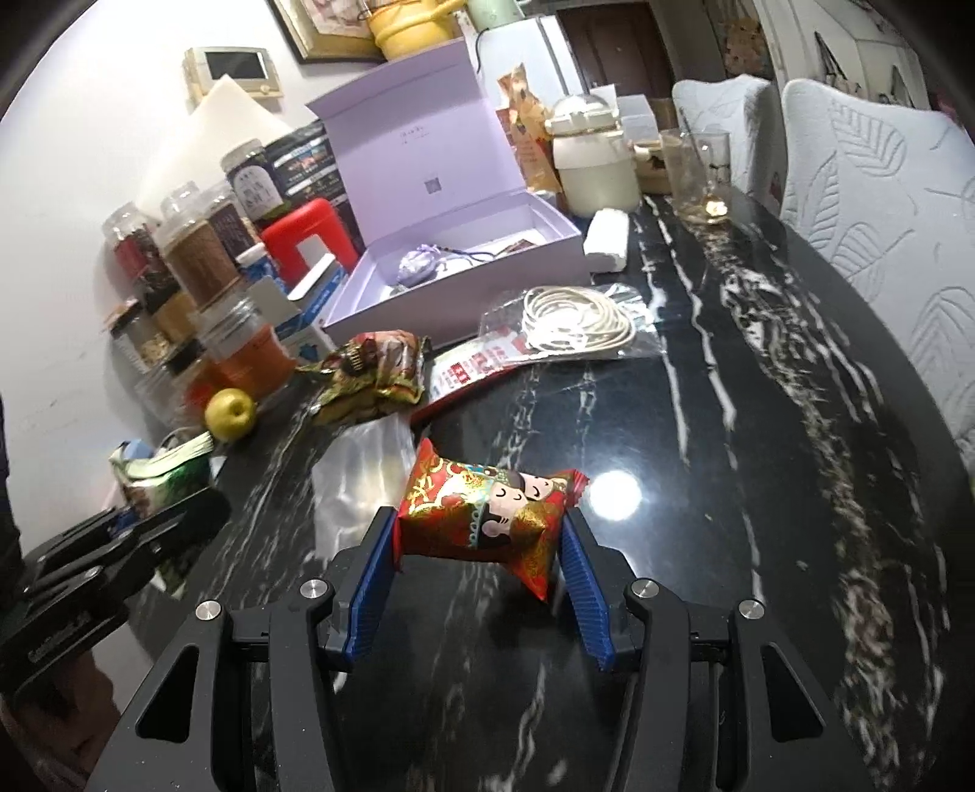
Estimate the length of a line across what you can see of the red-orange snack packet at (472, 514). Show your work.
Physical size: about 4.8 cm
Edges: (404, 498), (558, 535)
Size in pixels = sqrt((558 - 404)^2 + (535 - 498)^2) = 158 px
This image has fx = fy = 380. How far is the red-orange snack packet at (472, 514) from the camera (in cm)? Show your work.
Distance = focal length * physical size / size in pixels = 380 * 4.8 / 158 = 11.5 cm
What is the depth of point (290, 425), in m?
0.313
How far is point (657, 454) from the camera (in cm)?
17.4
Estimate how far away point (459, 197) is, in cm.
41.7
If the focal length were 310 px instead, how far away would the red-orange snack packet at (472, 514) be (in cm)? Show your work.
Distance = focal length * physical size / size in pixels = 310 * 4.8 / 158 = 9.4 cm
